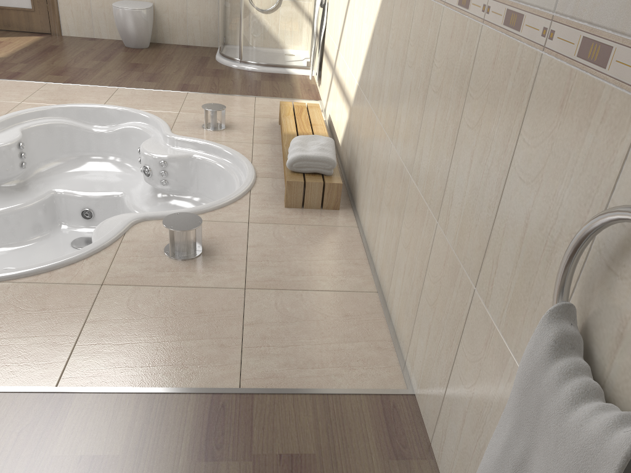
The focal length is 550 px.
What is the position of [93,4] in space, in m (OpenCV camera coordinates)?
(-2.13, -2.24, 5.26)

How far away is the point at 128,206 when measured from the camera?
3.31 m

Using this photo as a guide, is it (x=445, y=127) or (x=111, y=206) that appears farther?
(x=111, y=206)

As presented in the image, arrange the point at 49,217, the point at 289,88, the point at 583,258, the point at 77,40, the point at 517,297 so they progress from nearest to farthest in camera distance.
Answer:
the point at 583,258, the point at 517,297, the point at 49,217, the point at 289,88, the point at 77,40

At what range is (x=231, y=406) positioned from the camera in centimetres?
149

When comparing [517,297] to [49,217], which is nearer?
[517,297]

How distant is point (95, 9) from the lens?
17.4 feet

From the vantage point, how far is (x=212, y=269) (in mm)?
2065

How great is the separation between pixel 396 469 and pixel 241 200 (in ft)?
5.06

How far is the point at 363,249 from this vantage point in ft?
7.53

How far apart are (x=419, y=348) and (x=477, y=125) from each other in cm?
67

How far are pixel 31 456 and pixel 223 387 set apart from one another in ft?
1.63

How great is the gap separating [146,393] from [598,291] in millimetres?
1191

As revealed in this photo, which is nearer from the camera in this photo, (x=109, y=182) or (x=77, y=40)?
(x=109, y=182)

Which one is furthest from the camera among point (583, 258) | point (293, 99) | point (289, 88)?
point (289, 88)

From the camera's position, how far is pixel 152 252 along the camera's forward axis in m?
2.13

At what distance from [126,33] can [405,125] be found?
4093 millimetres

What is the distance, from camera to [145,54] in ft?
16.4

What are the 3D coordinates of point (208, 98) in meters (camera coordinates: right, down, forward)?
(-0.78, -1.00, 3.98)

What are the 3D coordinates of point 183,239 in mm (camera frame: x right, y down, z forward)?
(-505, 13, 2086)

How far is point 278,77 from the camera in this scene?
4.71m

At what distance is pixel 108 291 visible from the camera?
1.89 metres

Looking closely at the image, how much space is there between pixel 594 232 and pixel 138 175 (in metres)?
3.27
